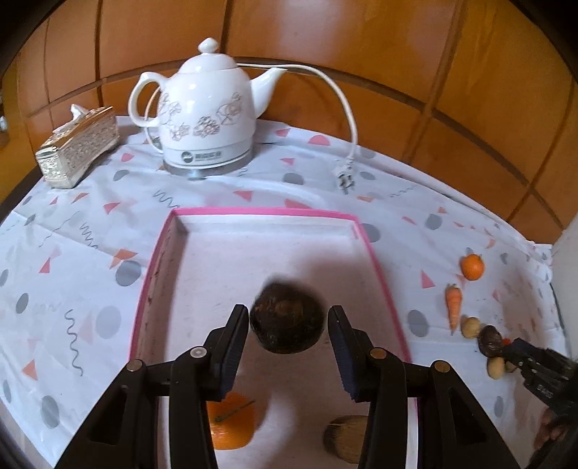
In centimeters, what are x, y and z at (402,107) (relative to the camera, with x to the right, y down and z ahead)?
(20.8, -25.8, 29.6)

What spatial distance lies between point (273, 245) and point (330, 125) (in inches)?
11.07

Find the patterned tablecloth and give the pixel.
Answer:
(72, 274)

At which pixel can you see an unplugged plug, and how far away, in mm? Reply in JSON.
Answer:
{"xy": [345, 178], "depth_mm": 304}

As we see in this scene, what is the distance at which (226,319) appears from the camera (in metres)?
0.162

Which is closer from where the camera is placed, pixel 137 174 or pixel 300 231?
pixel 300 231

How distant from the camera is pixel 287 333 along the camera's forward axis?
10.7 cm

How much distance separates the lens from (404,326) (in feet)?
0.588

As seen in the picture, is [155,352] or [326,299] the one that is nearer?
[155,352]

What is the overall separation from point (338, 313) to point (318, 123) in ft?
1.204

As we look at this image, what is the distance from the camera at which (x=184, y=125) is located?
0.727 feet

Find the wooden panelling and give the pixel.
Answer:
[397,54]

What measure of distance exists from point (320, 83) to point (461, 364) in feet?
1.478

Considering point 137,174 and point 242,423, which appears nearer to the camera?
point 242,423

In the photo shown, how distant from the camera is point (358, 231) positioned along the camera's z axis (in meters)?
0.211

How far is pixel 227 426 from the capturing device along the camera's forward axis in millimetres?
87

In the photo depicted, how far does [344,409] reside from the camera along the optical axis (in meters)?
0.127

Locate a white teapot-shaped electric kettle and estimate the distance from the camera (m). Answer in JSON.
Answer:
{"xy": [202, 112], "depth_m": 0.215}

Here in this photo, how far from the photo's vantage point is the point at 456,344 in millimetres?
174

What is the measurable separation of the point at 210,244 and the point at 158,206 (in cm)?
9.7

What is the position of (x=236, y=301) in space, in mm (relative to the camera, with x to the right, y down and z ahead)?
(-41, 41, 173)

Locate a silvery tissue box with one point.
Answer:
[77, 146]
